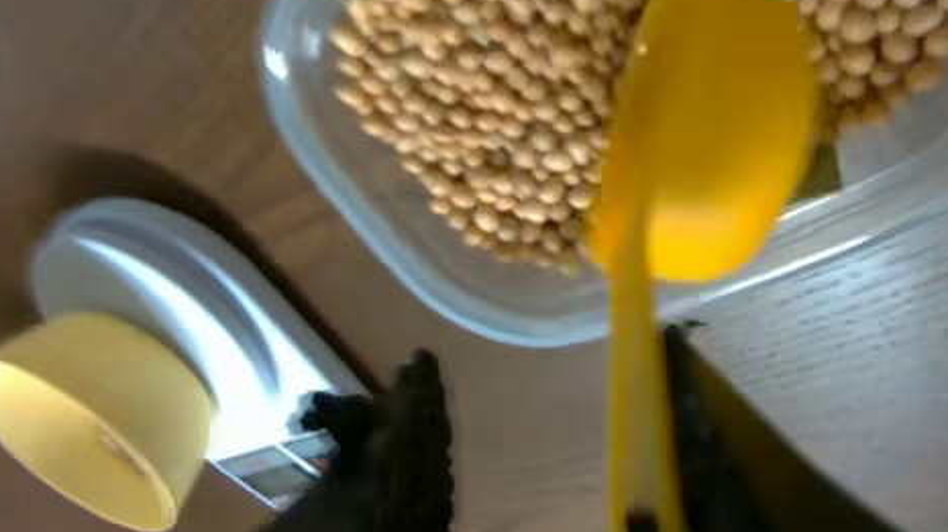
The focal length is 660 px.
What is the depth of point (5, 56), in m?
0.313
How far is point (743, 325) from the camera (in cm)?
24.5
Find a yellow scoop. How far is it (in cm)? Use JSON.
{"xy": [712, 113], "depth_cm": 11.7}
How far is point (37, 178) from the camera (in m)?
0.355
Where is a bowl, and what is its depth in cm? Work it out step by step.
Location: (88, 406)
Opposite edges: (1, 344), (197, 476)
Size in pixels = √((197 - 1)² + (476 - 344)²) = 236 px
Real size ≈ 10.3 cm
Distance = focal length × real size / size in pixels = 660 × 10.3 / 236 = 28.8 cm
